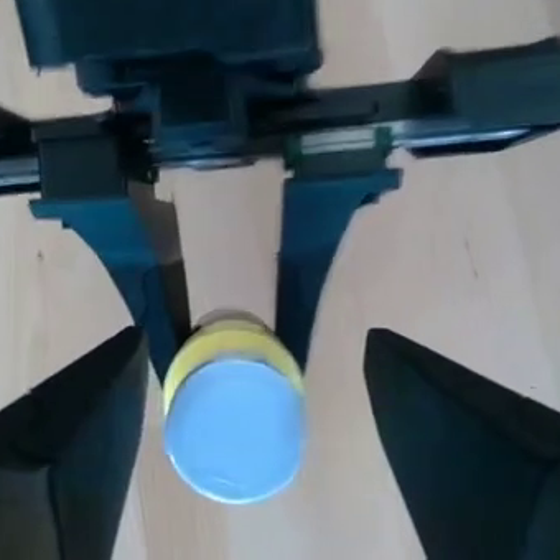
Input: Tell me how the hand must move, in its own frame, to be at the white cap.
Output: left 0.2in / down 0.3in / back 0.6in
